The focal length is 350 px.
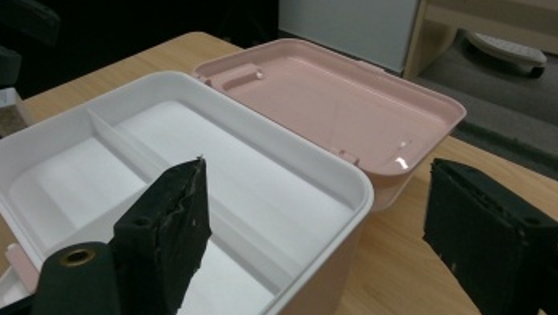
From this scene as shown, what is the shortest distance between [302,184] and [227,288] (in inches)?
3.27

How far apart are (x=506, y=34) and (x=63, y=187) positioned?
4.623 ft

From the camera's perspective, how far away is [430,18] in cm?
133.0

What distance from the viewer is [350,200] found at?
8.40 inches

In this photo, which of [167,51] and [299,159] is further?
[167,51]

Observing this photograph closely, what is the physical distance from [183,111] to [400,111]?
0.650ft

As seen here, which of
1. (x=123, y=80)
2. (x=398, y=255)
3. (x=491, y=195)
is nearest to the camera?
(x=491, y=195)

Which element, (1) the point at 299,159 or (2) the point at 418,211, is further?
(2) the point at 418,211

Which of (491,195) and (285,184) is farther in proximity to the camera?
(285,184)

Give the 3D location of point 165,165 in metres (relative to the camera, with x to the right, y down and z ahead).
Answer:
(-0.080, 0.006, 0.247)

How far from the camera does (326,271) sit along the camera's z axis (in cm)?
18.1

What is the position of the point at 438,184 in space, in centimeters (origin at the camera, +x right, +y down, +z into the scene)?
(4.2, 0.7, 8.9)

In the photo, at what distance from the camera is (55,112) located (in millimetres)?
483

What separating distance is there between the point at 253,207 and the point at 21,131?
0.548 feet

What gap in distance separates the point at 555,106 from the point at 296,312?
5.548 ft

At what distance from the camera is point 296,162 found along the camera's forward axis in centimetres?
23.7

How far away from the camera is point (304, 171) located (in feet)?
0.770

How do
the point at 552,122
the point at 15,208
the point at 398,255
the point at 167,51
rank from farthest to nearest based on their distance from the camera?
the point at 552,122, the point at 167,51, the point at 398,255, the point at 15,208

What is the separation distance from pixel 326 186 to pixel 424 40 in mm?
1458

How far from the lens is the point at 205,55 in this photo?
0.591 meters

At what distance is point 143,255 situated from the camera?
0.065 metres

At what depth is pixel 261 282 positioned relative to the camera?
18.3 cm

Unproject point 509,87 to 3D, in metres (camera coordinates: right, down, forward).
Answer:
(1.023, -0.312, 1.506)
